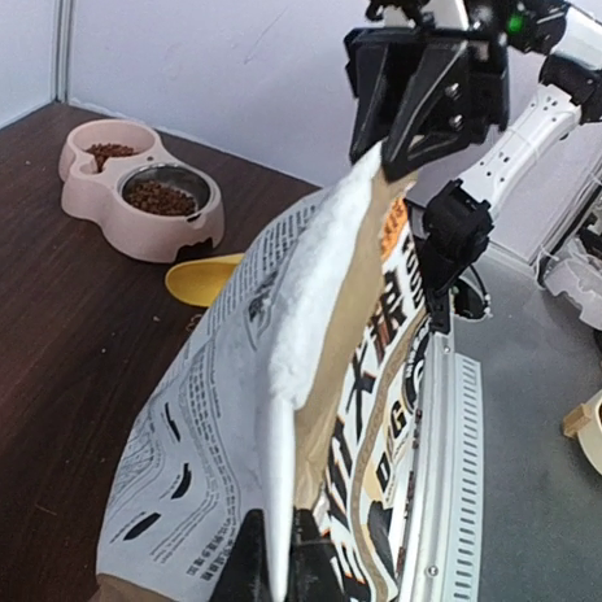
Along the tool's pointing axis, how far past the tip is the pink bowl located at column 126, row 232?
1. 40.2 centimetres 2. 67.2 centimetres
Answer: 1.
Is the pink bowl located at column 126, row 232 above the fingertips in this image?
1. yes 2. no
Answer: 1.
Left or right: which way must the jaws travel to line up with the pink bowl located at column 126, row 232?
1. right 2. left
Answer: 2.
